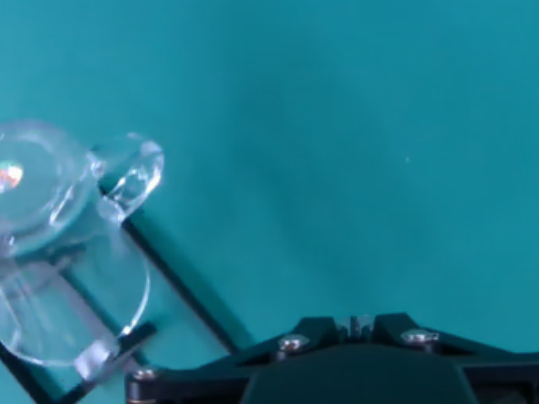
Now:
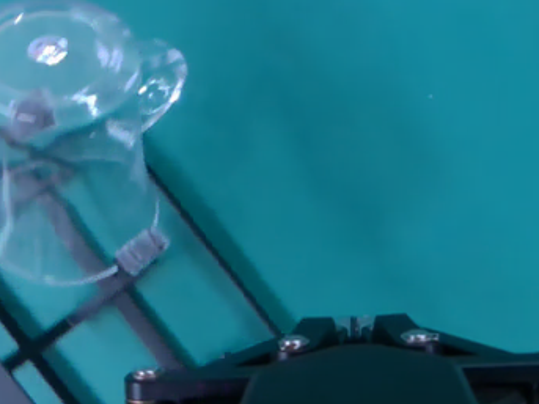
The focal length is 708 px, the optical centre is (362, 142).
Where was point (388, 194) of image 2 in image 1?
[366, 232]
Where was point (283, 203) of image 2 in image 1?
[267, 257]
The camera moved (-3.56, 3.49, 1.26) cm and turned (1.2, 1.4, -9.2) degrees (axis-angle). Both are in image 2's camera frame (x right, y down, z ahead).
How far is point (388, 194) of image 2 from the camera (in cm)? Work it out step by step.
Same point in image 1: (366, 232)
Lens distortion: small
With the camera's turn undone = (366, 232) rotated by (-1.2, -1.4, 9.2) degrees = (333, 245)
Shift in x = 333 - 388 = -55 px
Pixels from centre = 333 - 362 = -29 px
Depth = (focal length * move right - pixels from centre * move ahead) / shift = (708 * (-3.56) - (-29) * 1.26) / (-55) = (-2520.48 - (-36.54)) / (-55) = -2483.94 / (-55) = 45.2 cm
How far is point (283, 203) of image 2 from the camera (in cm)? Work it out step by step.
Same point in image 1: (267, 257)
Lens distortion: small
With the camera's turn undone = (267, 257) rotated by (-1.2, -1.4, 9.2) degrees = (231, 254)
Shift in x = 231 - 283 = -52 px
Pixels from centre = 231 - 362 = -131 px
Depth = (focal length * move right - pixels from centre * move ahead) / shift = (708 * (-3.56) - (-131) * 1.26) / (-52) = (-2520.48 - (-165.06)) / (-52) = -2355.42 / (-52) = 45.3 cm
